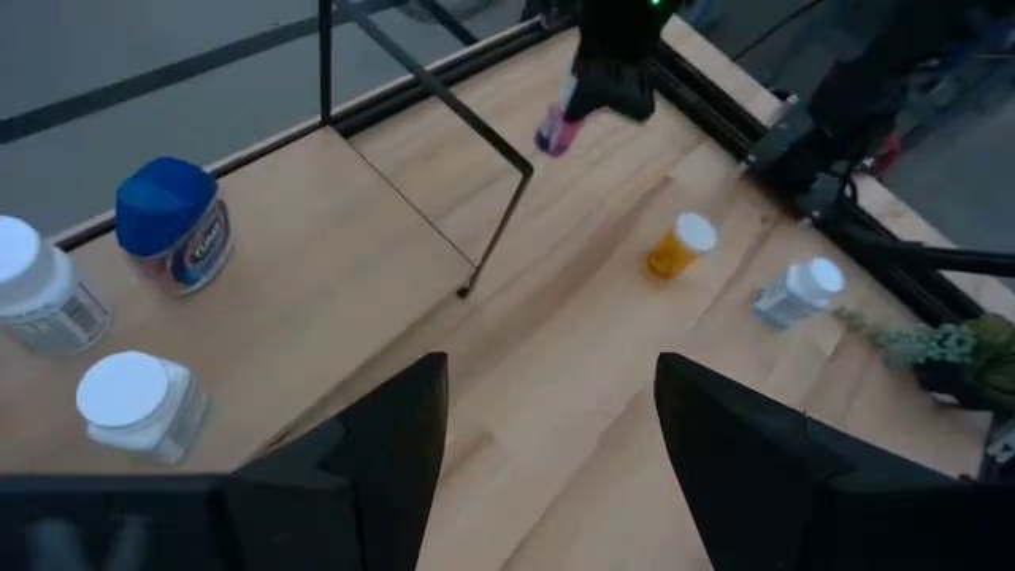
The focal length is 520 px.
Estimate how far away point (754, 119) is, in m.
0.72
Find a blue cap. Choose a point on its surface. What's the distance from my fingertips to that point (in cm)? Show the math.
Where the fingertips would meet: pixel (558, 380), depth ≈ 11.0 cm
Blue cap: pixel (167, 195), depth ≈ 30.3 cm
Forward = object depth - fingertip depth = 30.3 - 11.0 = 19.3 cm
Right of the fingertips ≈ -21.5 cm
Down from the fingertips ≈ -7.5 cm
Total distance = √(forward² + right² + down²) = √(19.3² + (-21.5)² + (-7.5)²) = 29.8 cm
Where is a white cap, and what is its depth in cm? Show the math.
Location: (124, 383)
Edges: (122, 352), (122, 425)
Size in pixels = 425 - 352 = 73 px
Physical size ≈ 3.8 cm
Depth = focal length × physical size / size in pixels = 520 × 3.8 / 73 = 27.1 cm
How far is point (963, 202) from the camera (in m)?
2.25
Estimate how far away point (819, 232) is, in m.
0.68
